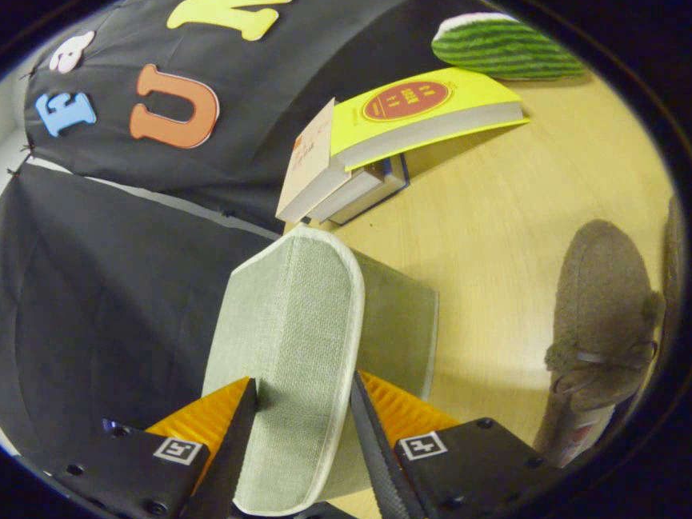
Question: distance from the spot at x=484, y=136 to the storage box lid at x=293, y=363?
(A) 52.9 centimeters (B) 37.3 centimeters
Answer: (B) 37.3 centimeters

Question: depth from camera for the storage box lid at x=293, y=363
(A) 25.0 centimeters (B) 52.9 centimeters (C) 11.9 centimeters (D) 111.6 centimeters
Answer: (C) 11.9 centimeters

Question: For the spot at x=237, y=397 and the spot at x=492, y=229, which is farther from the camera?
(A) the spot at x=492, y=229 (B) the spot at x=237, y=397
Answer: (A) the spot at x=492, y=229

Question: Of the two, the spot at x=314, y=120 and the spot at x=484, y=136, which one is farther back?
(A) the spot at x=484, y=136 (B) the spot at x=314, y=120
Answer: (B) the spot at x=314, y=120

